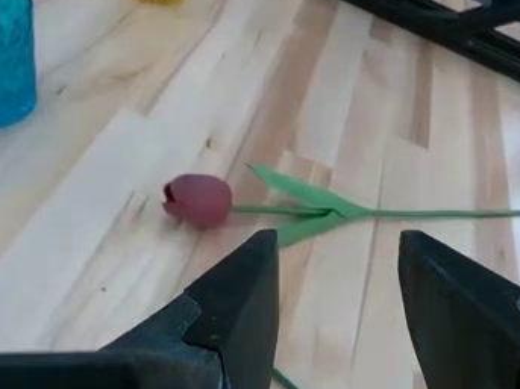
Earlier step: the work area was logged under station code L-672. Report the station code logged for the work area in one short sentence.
The station code logged for the work area is L-672.
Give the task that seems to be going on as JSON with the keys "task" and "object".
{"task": "picking up a flower from the table", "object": "dark red tulip"}
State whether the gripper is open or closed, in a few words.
The gripper is open.
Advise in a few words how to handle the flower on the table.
Grip the stem gently.
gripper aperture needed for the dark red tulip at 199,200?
1.7 in.
